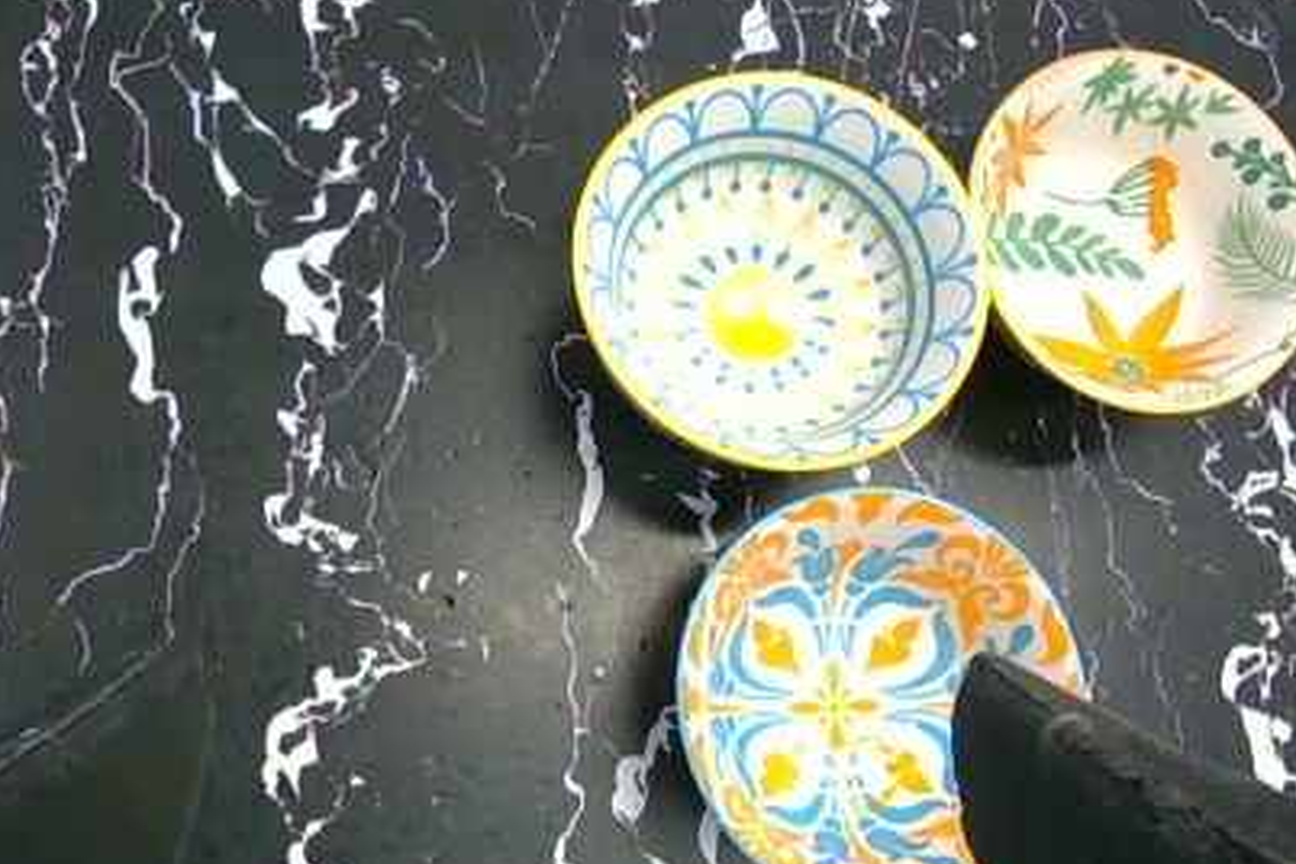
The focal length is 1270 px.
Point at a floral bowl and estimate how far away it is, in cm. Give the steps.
Position in the image: (1152, 214)
Opposite edges: (1121, 51), (1184, 409)
Size in the image = sqrt((1184 - 1121)^2 + (409 - 51)^2) = 364 px
Real size ≈ 12.0 cm
Depth = focal length * real size / size in the image = 1270 * 12.0 / 364 = 41.9 cm
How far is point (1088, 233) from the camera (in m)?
0.444
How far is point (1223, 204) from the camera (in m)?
0.428
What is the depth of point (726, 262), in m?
0.410
